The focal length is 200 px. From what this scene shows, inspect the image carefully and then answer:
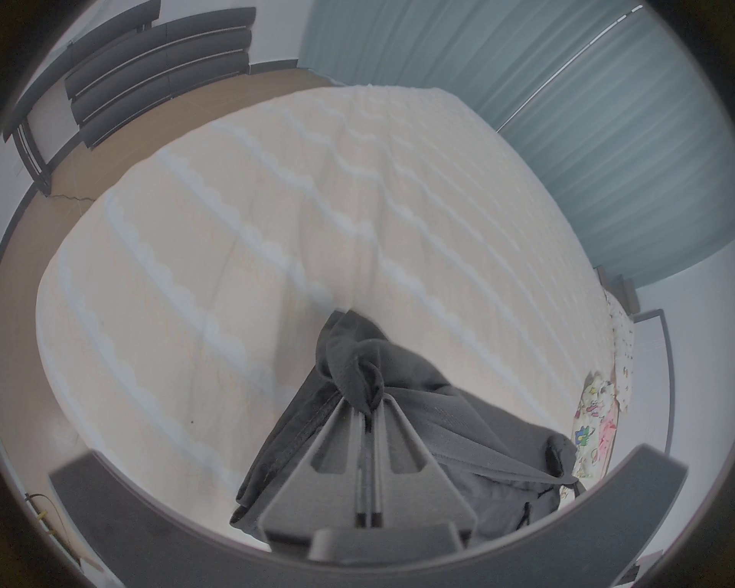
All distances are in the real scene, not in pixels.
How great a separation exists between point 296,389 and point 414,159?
0.335 metres

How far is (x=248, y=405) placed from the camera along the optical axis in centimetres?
11.1

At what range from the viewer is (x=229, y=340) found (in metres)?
0.120

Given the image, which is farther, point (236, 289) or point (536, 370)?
point (536, 370)

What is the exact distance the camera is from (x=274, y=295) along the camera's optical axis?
142mm

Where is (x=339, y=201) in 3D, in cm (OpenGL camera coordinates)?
(-2.7, 9.3, -18.8)

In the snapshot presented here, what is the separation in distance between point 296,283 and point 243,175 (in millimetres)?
127

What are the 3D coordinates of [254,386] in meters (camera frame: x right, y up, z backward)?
(-0.076, -0.063, -0.117)

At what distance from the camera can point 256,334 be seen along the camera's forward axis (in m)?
0.129

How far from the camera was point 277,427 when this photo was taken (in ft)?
0.371

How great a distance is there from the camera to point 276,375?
125 mm

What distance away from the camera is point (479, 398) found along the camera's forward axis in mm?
185

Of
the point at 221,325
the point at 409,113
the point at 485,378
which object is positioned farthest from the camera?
the point at 409,113

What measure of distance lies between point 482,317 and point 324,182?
0.237m

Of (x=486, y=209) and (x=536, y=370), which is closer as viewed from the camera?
(x=536, y=370)

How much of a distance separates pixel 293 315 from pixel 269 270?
4.1 cm

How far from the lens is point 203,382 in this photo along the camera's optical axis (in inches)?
4.08

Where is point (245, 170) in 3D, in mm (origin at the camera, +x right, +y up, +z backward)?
(-120, 123, -160)

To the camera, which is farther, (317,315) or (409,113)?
(409,113)

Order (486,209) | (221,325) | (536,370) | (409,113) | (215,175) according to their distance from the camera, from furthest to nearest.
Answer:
(409,113) > (486,209) > (536,370) > (215,175) > (221,325)

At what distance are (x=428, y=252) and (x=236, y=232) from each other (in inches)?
7.58

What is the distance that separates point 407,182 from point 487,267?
0.528ft

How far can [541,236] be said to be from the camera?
0.413 meters
